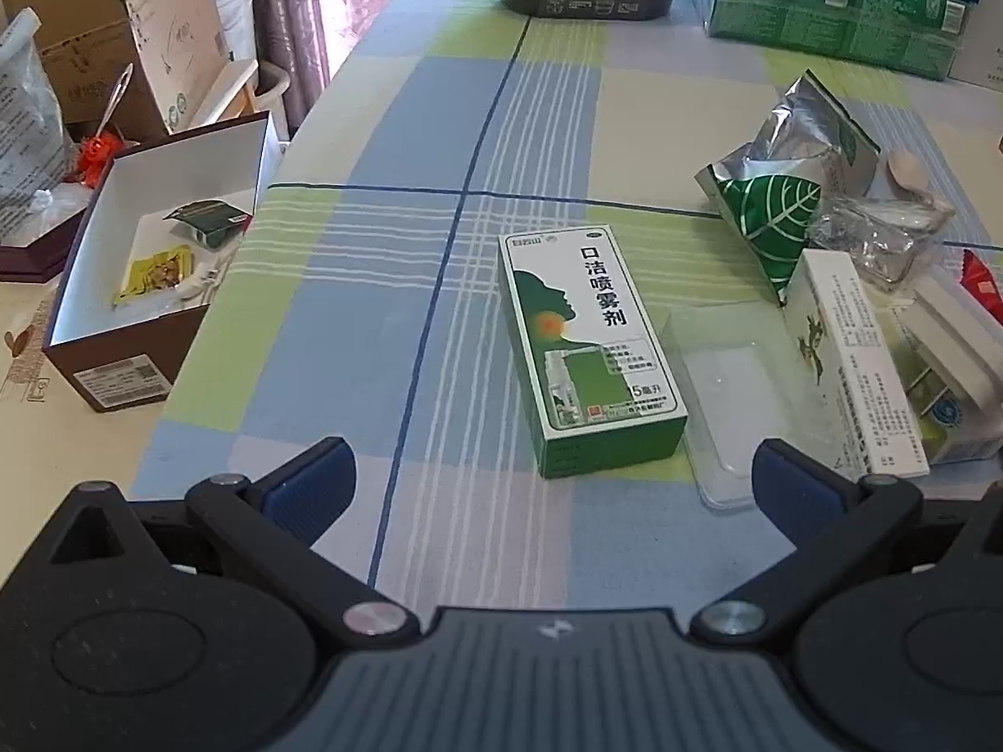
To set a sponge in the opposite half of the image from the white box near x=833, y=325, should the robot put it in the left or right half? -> Left
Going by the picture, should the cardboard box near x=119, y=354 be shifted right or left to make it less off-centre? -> Right
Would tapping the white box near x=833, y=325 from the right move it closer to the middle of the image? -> Yes
